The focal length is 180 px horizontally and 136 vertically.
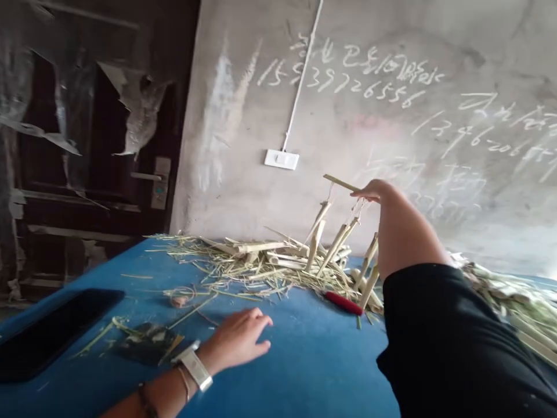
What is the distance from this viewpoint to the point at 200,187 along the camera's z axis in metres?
0.688

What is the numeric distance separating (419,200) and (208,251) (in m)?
0.926

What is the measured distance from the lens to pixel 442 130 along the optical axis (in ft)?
2.365

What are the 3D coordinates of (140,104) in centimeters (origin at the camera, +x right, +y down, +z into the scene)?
(-52.2, -52.3, 66.6)

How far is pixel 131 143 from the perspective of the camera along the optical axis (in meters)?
0.641

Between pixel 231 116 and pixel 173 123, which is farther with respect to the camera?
pixel 173 123

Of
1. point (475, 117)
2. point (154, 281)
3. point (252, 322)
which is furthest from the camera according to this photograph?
point (475, 117)

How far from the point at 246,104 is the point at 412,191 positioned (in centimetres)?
79.9

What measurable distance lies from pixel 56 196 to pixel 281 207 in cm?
109.0

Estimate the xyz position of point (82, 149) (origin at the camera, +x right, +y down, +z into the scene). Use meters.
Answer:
(-0.850, -0.342, 0.753)

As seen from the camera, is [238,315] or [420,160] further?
[420,160]

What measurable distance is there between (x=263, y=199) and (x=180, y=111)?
2.040 feet

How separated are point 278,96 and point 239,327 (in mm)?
822

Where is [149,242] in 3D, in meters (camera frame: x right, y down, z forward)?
(-0.447, 0.155, 0.609)

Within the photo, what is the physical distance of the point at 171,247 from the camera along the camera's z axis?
0.601m

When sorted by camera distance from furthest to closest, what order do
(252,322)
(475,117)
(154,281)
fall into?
(475,117) > (154,281) > (252,322)

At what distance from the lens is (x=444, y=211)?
33.56 inches

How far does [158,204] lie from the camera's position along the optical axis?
0.874 meters

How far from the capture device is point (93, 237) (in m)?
0.850

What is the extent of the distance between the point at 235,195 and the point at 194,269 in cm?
37.1

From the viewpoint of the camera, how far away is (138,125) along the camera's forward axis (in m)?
0.662

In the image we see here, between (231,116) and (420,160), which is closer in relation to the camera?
(231,116)

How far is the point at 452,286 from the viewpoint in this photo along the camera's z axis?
0.529ft
